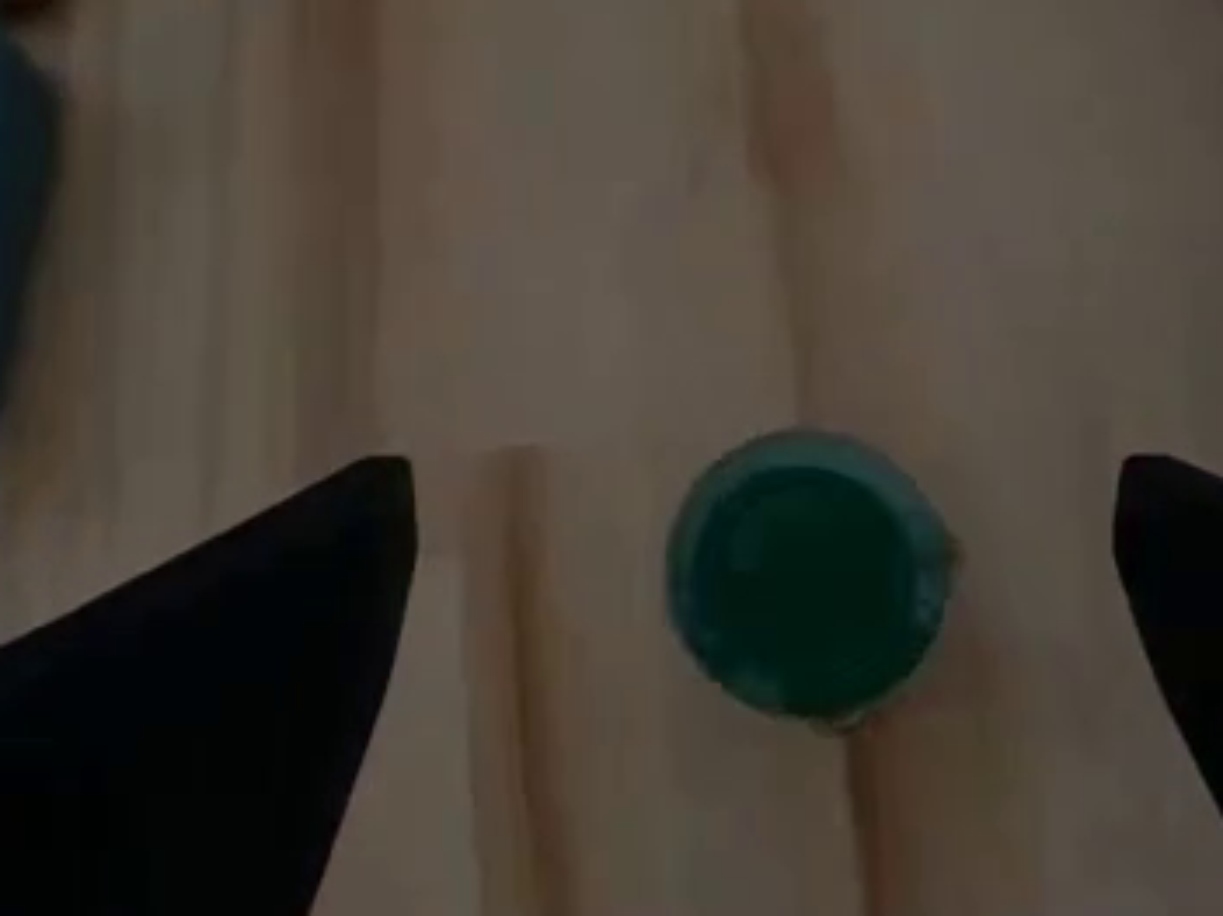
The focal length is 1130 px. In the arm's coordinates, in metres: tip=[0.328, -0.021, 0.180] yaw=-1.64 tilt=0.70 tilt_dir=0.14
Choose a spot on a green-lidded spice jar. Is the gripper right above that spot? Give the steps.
Green-lidded spice jar: at (813, 576)
Going straight down, the gripper lands at: (819, 592)
Offset right in the image ≈ -0.001 m
Offset up in the image ≈ 0.003 m
Image right, in the arm's axes = (cos(yaw), sin(yaw)) = (cos(-1.64), sin(-1.64)) = (-0.069, -0.998)
Image up, in the arm's axes = (-sin(yaw), cos(yaw)) = (0.998, -0.069)
Move = offset right × image right + offset up × image up = -0.001 × (-0.069, -0.998) + 0.003 × (0.998, -0.069) = (0.003, 0.001) m
Goal = tip + move = (0.328, -0.021) + (0.003, 0.001) = (0.331, -0.020) m
Length of the move = √(0.003² + 0.001²) = 0.003 m
Lined up (within 0.02 m)? 0.003 < 0.02, so yes
